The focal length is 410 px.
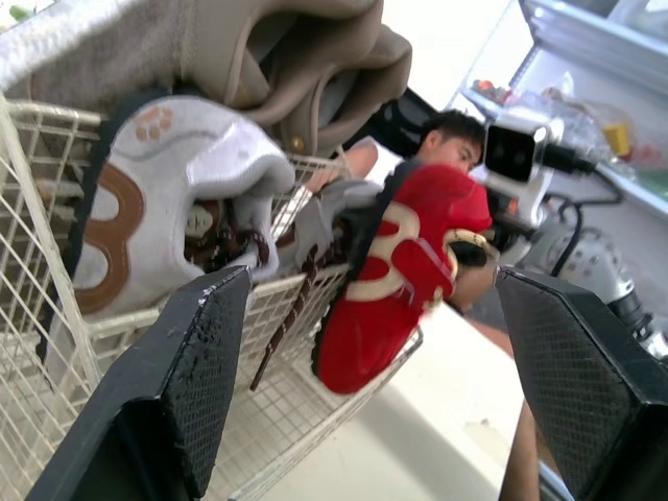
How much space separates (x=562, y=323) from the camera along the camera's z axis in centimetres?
7.4

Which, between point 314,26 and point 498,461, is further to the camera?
point 498,461

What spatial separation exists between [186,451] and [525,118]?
30.8 cm

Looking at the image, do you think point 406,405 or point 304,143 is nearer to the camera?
point 304,143

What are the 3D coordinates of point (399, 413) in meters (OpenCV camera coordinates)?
(0.069, 0.184, 0.449)

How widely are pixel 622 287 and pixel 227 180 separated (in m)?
0.359

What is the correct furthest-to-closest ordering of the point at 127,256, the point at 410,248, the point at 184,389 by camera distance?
the point at 410,248 → the point at 127,256 → the point at 184,389

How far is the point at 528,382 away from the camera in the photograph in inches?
3.45

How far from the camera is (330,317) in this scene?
0.271m

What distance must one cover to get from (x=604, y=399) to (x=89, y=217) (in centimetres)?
17.2

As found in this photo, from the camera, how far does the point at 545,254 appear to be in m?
0.370

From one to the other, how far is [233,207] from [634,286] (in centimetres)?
37.5

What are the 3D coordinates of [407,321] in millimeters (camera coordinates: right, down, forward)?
(44, 47, 256)

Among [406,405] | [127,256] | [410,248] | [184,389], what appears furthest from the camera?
[406,405]

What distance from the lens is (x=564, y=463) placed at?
2.88 inches

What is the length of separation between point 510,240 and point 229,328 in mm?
283

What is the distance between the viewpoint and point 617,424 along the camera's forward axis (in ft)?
0.198

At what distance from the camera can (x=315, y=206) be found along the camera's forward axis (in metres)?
0.286

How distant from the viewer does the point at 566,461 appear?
0.238 feet

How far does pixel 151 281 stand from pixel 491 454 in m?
0.469

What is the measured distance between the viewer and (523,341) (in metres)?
0.090

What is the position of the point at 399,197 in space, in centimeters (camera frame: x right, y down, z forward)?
(3.8, -2.9, 24.9)
